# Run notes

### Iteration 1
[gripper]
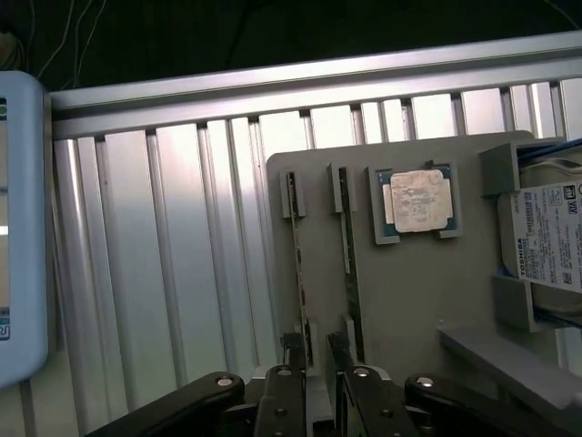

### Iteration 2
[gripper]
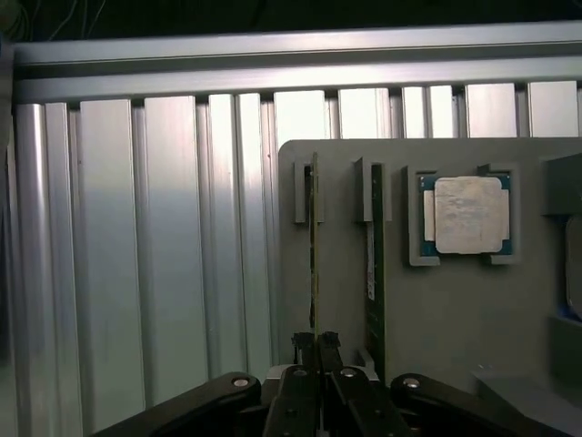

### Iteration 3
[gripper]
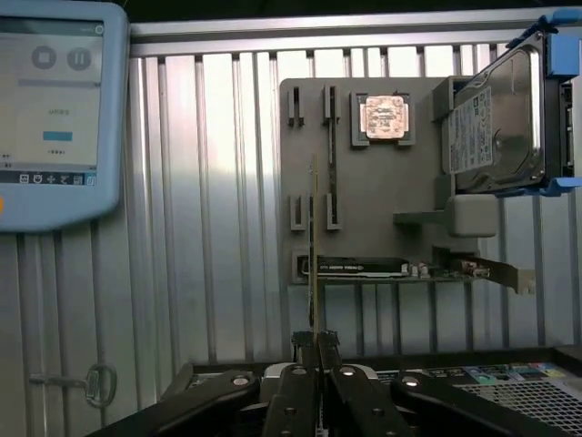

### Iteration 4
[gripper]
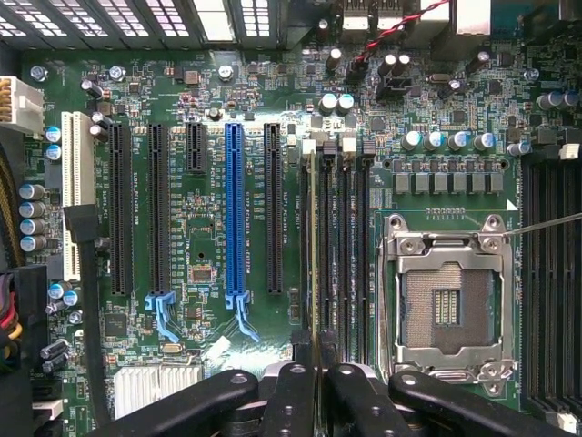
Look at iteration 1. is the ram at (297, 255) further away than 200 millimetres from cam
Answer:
yes
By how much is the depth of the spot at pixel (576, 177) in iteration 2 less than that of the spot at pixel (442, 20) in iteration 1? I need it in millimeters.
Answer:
921 millimetres
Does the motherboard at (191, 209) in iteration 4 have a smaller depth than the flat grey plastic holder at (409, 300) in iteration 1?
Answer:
yes
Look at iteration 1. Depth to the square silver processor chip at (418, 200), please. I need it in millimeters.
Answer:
approximately 255 millimetres
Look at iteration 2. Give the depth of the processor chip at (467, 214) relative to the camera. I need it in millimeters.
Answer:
approximately 200 millimetres
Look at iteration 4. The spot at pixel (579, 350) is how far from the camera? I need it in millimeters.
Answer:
approximately 201 millimetres
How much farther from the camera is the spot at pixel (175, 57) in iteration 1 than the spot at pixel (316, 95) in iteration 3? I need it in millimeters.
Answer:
725 millimetres
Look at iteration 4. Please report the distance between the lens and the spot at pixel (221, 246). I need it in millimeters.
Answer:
approximately 196 millimetres
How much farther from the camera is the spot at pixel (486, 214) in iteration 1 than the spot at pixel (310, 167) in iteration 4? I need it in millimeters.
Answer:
83 millimetres
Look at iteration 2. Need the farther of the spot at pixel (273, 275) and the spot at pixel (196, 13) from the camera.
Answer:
the spot at pixel (196, 13)
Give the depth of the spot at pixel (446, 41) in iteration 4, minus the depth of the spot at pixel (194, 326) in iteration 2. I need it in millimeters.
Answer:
-38 millimetres
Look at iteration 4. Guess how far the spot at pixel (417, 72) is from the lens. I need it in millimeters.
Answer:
approximately 199 millimetres
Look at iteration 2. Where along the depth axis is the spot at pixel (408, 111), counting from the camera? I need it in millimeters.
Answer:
approximately 222 millimetres
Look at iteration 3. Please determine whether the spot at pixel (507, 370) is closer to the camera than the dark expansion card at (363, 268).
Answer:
no
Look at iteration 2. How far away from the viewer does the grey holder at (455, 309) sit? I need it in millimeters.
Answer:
approximately 213 millimetres
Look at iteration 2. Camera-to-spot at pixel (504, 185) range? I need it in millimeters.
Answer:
approximately 202 millimetres
